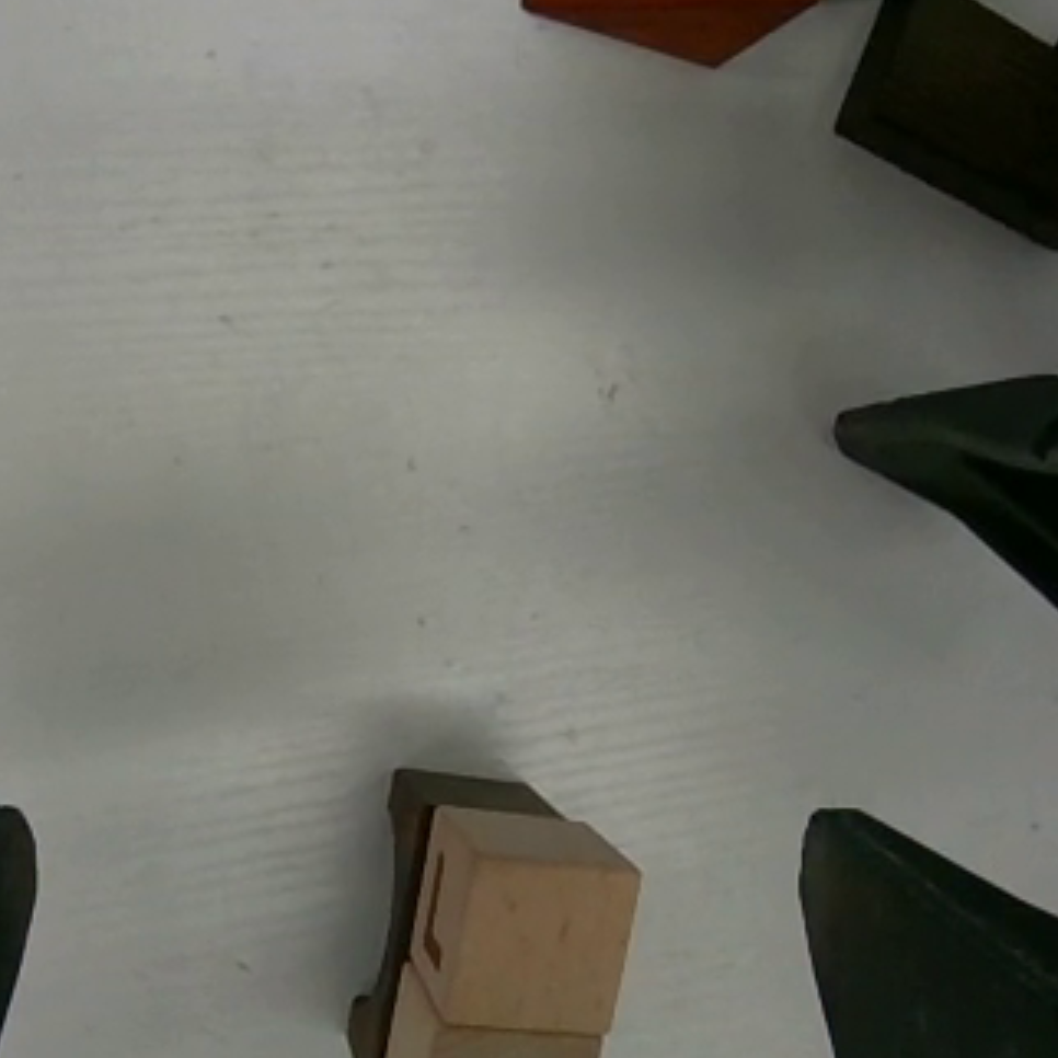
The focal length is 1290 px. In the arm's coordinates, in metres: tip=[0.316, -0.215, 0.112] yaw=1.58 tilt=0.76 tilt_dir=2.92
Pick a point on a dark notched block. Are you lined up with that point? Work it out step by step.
Dark notched block: pixel (961, 100)
Spot straight below the gripper: (306, 751)
Error right in the picture ≈ 0.129 m
Error up in the picture ≈ 0.130 m
Picture right, in the arm's axes = (cos(yaw), sin(yaw)) = (cos(1.58), sin(1.58)) = (-0.009, 1.000)
Picture up, in the arm's axes = (-sin(yaw), cos(yaw)) = (-1.000, -0.009)
Move = error right × picture right + error up × picture up = 0.129 × (-0.009, 1.000) + 0.130 × (-1.000, -0.009) = (-0.131, 0.128) m
New position = tip + move = (0.316, -0.215) + (-0.131, 0.128) = (0.185, -0.087) m
Length of the move = √((-0.131)² + 0.128²) = 0.183 m
Lined up (within 0.02 m)? 0.183 ≥ 0.02, so no
